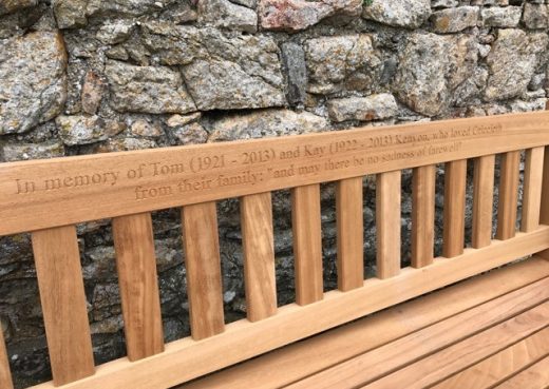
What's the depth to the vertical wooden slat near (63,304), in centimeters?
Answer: ~139.9 centimeters
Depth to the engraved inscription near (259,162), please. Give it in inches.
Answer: ~60.4 inches
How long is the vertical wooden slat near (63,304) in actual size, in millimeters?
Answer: ~264 millimeters
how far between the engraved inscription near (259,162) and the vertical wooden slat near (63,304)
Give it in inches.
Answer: ~17.4 inches
